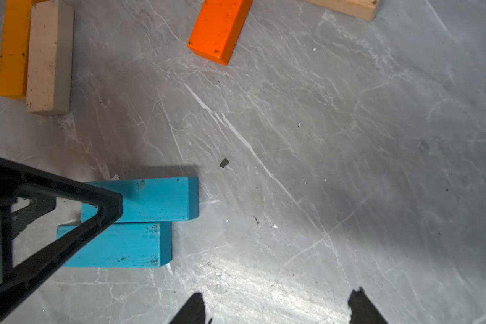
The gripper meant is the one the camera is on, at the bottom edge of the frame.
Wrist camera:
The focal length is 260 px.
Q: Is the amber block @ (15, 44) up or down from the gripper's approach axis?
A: Up
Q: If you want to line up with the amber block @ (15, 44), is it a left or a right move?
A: Left
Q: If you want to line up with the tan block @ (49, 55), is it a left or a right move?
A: Left
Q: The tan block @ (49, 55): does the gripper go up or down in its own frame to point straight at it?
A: Up
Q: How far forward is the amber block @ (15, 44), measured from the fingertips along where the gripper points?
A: About 17.6 cm
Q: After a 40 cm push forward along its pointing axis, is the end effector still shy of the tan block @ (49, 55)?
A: No
